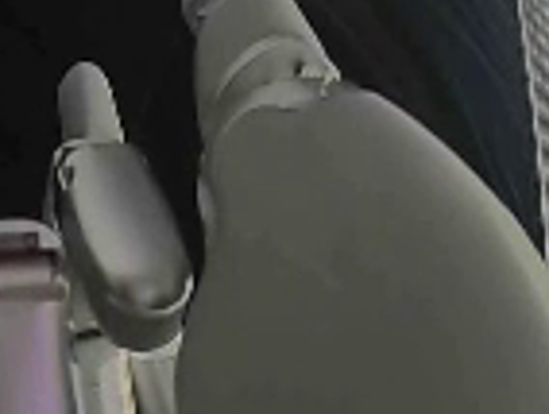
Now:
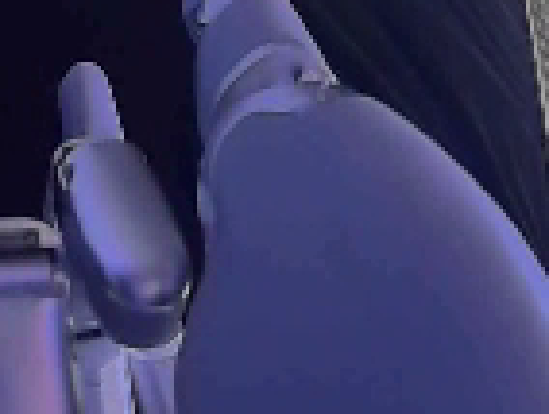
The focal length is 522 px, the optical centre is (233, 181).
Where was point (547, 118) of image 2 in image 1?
[534, 108]
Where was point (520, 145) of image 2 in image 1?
[506, 132]
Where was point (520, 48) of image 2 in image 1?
[508, 33]
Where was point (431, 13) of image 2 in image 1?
out of view
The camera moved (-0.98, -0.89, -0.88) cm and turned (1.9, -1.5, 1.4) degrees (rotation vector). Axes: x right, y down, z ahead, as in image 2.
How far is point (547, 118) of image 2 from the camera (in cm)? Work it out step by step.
Same point in image 1: (534, 108)
Lens distortion: too large to triangulate
Depth by eye: about 170.8 cm
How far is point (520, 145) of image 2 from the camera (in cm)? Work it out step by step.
Same point in image 1: (506, 132)
Lens distortion: too large to triangulate
Depth by eye: about 146.9 cm
